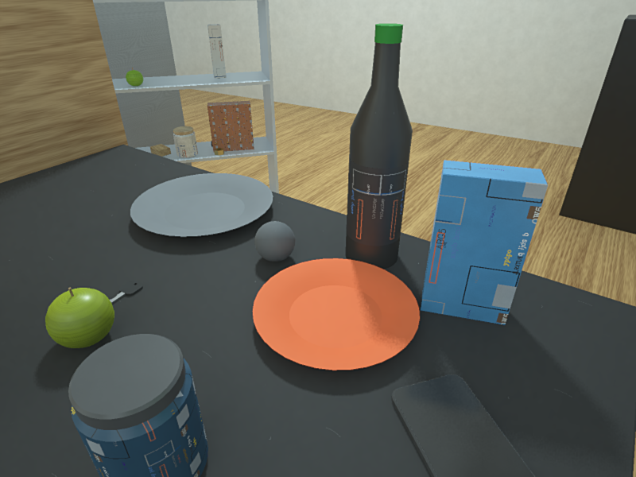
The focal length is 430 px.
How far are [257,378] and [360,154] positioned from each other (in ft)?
0.917

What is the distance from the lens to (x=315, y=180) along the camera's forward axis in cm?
237.2

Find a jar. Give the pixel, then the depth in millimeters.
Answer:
(139, 409), 270 millimeters

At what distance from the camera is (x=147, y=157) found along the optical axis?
0.956 meters

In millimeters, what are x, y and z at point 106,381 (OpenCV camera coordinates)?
(-143, 96, 288)

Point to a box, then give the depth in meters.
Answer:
(480,238), 0.448 meters

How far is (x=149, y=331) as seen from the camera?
0.489 meters

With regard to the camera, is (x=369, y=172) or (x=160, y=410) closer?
(x=160, y=410)

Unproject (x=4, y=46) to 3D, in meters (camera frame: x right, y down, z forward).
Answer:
(-0.573, -0.351, 0.778)

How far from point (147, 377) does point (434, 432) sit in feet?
0.800

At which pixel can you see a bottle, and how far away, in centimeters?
(379, 159), 50.4 centimeters

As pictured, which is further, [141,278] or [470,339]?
[141,278]

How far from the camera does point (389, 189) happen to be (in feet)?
1.725

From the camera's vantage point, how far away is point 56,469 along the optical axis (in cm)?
35.2

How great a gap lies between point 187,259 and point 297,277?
173 millimetres

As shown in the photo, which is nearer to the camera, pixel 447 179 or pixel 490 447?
pixel 490 447

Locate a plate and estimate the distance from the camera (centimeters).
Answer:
(201, 204), 74.9 centimeters

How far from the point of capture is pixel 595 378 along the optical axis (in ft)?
1.414

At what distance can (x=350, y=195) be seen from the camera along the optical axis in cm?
55.6

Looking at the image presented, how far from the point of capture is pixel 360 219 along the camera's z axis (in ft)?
1.820

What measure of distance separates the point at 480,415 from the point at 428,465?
0.073 m
